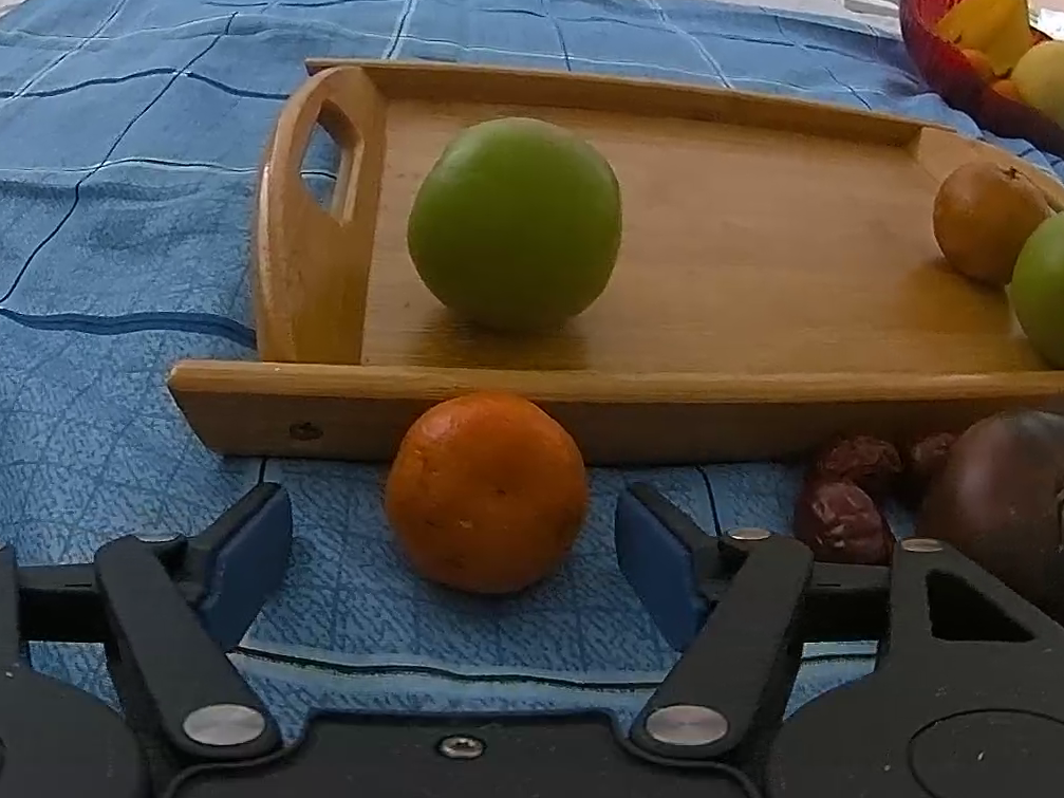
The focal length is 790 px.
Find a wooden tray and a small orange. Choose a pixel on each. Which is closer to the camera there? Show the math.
Wooden tray: pixel (728, 275), depth ≈ 26.9 cm
Small orange: pixel (485, 507), depth ≈ 14.8 cm
Depths: 14.8 < 26.9
Closer: small orange
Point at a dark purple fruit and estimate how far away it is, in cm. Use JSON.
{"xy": [1034, 518], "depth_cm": 13.1}
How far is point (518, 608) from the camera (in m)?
0.16
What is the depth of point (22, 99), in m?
0.39
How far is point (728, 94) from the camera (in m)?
0.40
